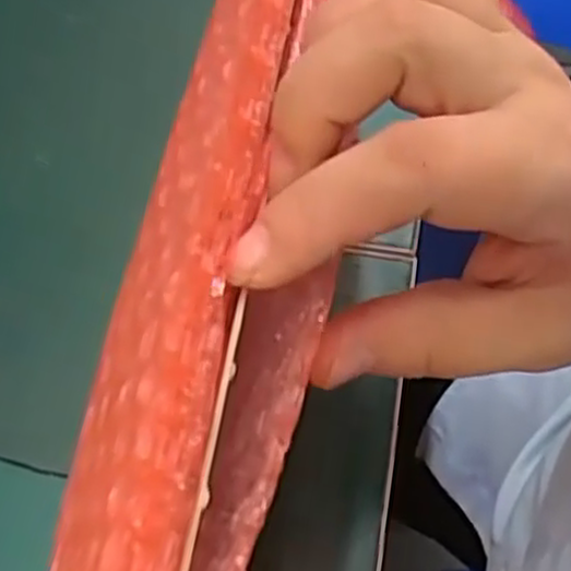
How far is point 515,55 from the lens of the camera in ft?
0.563

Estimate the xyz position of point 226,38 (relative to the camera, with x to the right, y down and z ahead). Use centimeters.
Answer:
(-1.4, -5.7, 18.5)

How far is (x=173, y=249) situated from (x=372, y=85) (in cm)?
5.1

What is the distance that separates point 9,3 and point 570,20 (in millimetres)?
869

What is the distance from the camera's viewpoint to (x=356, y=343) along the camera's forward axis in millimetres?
178

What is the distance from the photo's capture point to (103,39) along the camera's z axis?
1.087 ft

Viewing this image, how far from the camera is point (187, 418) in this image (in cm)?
14.7

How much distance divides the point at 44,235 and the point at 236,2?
128mm

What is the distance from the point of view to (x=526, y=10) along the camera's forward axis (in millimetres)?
1020

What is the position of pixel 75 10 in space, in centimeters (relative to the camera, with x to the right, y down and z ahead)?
(-8.6, -11.4, 33.6)

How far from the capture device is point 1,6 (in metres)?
0.341

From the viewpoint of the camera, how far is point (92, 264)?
278mm

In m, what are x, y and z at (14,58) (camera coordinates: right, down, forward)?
(-0.106, -0.091, 0.327)

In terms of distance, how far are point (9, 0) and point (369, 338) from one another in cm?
24.9

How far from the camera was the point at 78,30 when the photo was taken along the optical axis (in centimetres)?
33.3

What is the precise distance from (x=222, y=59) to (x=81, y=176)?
133 millimetres

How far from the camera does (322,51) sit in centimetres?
16.2
